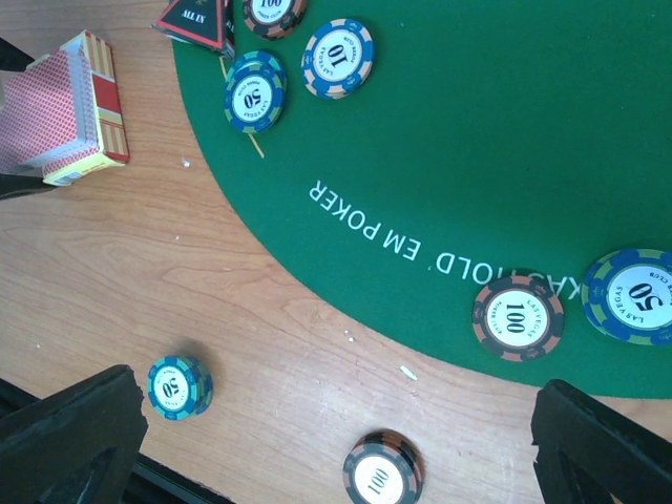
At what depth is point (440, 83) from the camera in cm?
20.9

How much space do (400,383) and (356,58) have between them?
0.17m

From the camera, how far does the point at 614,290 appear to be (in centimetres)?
17.3

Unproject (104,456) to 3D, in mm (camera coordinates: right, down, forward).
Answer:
(-47, 41, 82)

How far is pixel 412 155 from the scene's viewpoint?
21.5 cm

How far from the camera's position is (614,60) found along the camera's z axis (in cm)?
18.1

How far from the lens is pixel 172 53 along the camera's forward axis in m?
0.28

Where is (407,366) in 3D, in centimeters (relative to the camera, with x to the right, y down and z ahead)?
(3.8, 6.1, 21.7)

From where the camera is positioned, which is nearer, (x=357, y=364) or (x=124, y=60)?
(x=357, y=364)

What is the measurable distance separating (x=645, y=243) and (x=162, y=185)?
0.908 feet

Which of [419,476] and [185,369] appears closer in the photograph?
[419,476]

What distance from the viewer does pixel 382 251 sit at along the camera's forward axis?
22.1 cm

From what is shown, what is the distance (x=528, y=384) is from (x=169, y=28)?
0.29 m

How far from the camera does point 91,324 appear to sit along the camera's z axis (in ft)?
1.00

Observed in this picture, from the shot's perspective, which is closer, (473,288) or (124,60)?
(473,288)

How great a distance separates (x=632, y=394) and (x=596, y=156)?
106 mm

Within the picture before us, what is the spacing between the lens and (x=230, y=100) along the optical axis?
0.24m
